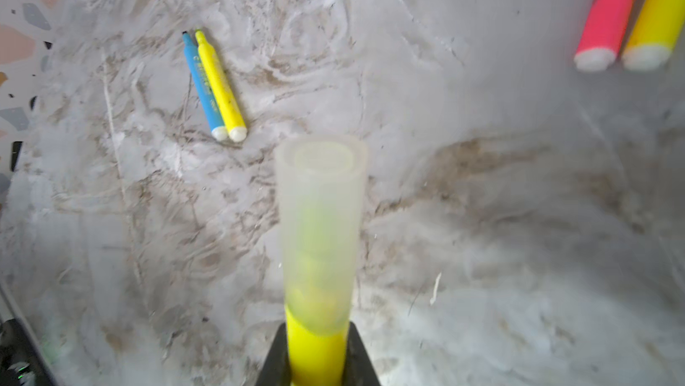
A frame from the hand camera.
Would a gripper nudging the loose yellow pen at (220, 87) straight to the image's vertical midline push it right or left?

Right.

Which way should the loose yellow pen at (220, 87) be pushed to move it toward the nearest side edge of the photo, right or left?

Left.

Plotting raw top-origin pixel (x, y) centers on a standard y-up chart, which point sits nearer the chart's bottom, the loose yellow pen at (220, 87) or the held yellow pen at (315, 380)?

The loose yellow pen.

